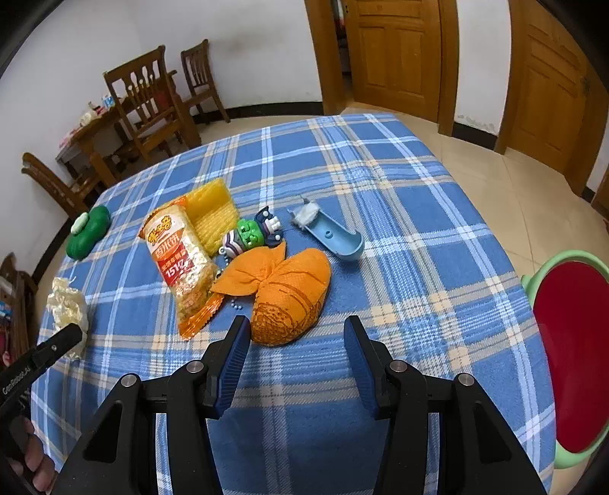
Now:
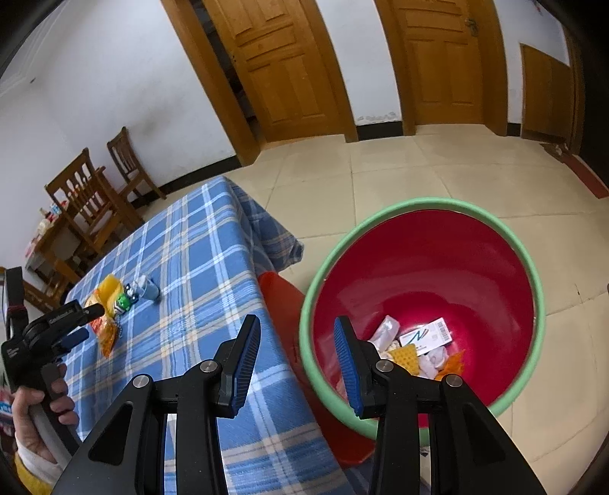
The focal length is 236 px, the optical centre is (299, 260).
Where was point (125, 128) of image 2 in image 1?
[207, 40]
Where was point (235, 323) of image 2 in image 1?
[520, 347]
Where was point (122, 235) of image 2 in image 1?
[173, 146]
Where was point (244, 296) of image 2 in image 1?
[522, 309]
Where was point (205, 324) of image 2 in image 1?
[480, 340]
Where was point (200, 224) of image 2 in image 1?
[398, 163]
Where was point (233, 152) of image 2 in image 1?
[320, 98]
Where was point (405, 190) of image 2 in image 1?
[490, 206]
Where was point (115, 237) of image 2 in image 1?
[165, 146]
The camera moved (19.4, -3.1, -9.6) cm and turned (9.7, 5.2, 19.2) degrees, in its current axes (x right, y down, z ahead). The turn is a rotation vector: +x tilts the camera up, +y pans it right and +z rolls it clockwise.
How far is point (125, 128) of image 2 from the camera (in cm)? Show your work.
In image 1: (207, 40)
Lens distortion: too large to triangulate
Estimated depth ≈ 149.3 cm
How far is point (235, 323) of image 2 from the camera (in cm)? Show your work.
In image 1: (520, 347)
Lens distortion: too large to triangulate
Estimated depth ≈ 19.0 cm
